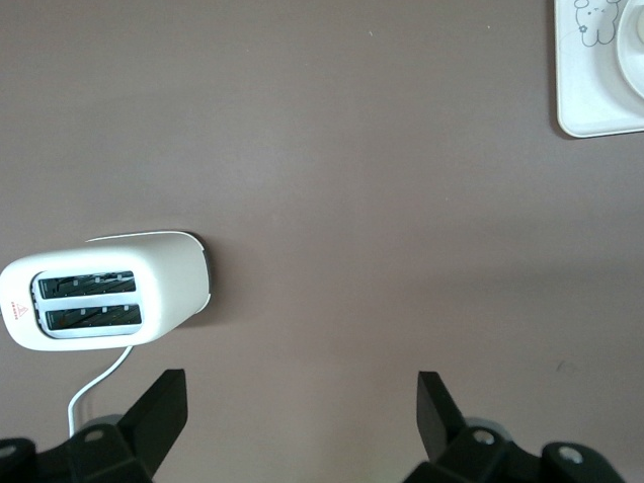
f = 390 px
the spot at (296, 167) distance from lens = 23.6 inches.
the tray located at (591, 100) camera distance = 21.4 inches.
dist the spot at (585, 51) to the tray located at (591, 100) = 2.7 inches.
measured depth of the spot at (188, 384) = 26.1 inches.
camera depth of the spot at (226, 31) = 22.9 inches.
the spot at (585, 51) z distance from camera = 21.2 inches.
the spot at (275, 286)–the spot at (226, 31) distance = 15.3 inches.
